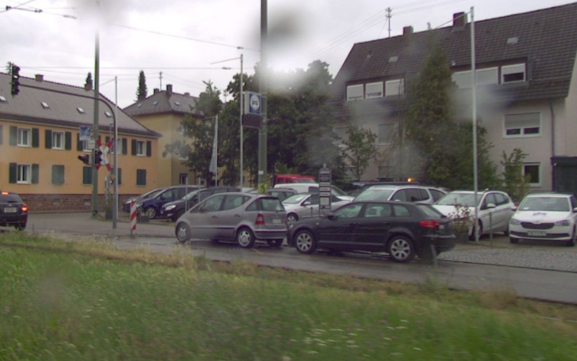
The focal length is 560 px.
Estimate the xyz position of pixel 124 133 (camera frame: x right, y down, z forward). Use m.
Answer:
(-14.50, -4.09, 48.21)

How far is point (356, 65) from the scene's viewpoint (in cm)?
4646

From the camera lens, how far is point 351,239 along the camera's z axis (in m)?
14.2

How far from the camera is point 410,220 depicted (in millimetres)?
13482

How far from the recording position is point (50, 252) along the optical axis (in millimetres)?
11684

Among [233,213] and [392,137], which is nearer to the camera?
[233,213]

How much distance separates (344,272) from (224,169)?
55753 mm

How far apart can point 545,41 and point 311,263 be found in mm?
32280

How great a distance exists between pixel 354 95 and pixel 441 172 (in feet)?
33.0

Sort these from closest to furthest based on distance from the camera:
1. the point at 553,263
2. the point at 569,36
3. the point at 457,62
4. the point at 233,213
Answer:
the point at 553,263
the point at 233,213
the point at 569,36
the point at 457,62

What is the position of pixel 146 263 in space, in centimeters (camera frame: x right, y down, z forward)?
(-278, 158, 1071)

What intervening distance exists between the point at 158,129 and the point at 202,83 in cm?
712

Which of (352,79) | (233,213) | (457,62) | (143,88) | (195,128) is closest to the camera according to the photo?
(233,213)

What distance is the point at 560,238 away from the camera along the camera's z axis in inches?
685

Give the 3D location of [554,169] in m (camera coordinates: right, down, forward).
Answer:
(14.66, -0.59, 34.48)

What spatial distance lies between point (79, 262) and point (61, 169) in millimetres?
34492

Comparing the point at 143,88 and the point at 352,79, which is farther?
the point at 143,88

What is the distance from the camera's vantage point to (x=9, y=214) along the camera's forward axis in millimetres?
18497

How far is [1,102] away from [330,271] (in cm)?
3769

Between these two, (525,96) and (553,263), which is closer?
(553,263)

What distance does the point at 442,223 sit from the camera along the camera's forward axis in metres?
13.3

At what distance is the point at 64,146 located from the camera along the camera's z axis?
141ft

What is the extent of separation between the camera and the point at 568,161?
33677 millimetres
